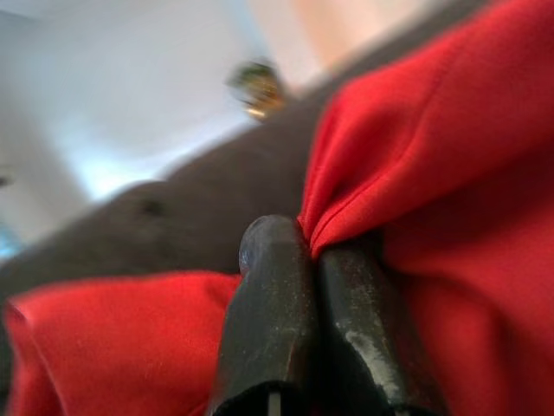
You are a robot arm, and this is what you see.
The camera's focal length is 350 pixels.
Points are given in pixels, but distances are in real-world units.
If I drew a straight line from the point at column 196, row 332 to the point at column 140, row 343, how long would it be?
Approximately 1.3 cm.
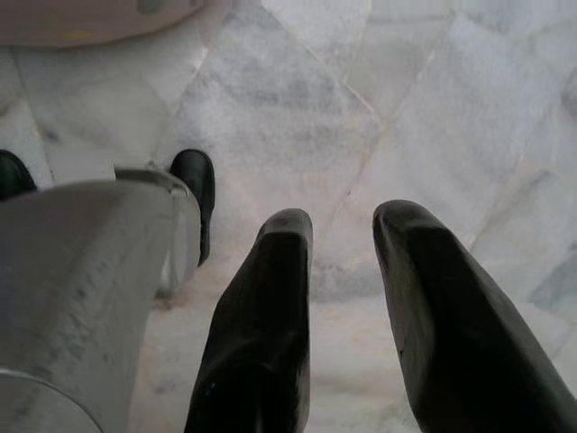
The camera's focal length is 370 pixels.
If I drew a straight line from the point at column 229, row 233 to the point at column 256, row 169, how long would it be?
Approximately 12.1 cm.
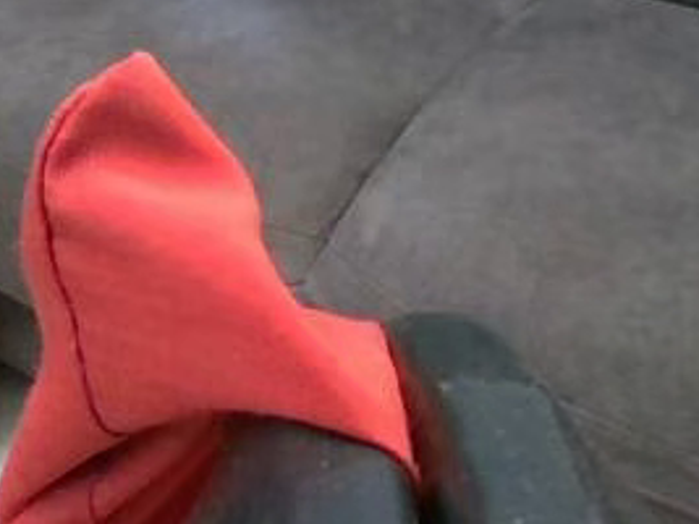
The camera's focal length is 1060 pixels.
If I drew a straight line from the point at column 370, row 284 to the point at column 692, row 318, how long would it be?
Approximately 21.4 cm.
